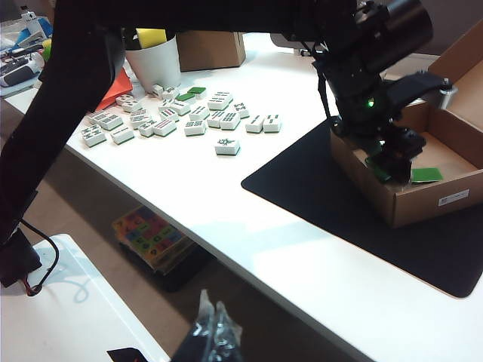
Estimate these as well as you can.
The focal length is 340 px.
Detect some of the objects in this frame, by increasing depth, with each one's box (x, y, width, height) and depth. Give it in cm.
- black mat: [242, 122, 241, 175]; 42.1 cm
- cardboard box: [331, 21, 152, 207]; 56.5 cm
- white mahjong tile: [214, 139, 26, 16]; 67.7 cm
- white mahjong tile: [263, 115, 18, 18]; 71.9 cm
- white mahjong tile: [245, 115, 19, 18]; 72.9 cm
- white mahjong tile: [220, 112, 20, 18]; 75.8 cm
- white mahjong tile: [184, 120, 22, 17]; 76.3 cm
- white mahjong tile: [207, 111, 19, 17]; 77.9 cm
- white mahjong tile: [153, 119, 24, 18]; 78.8 cm
- white mahjong tile: [138, 120, 20, 17]; 79.6 cm
- white mahjong tile: [110, 127, 24, 18]; 80.2 cm
- white mahjong tile: [233, 103, 17, 16]; 80.2 cm
- white mahjong tile: [189, 106, 21, 15]; 81.8 cm
- white mahjong tile: [159, 108, 21, 14]; 85.1 cm
- white mahjong tile: [122, 100, 20, 12]; 93.6 cm
- white mahjong tile: [162, 87, 18, 13]; 97.8 cm

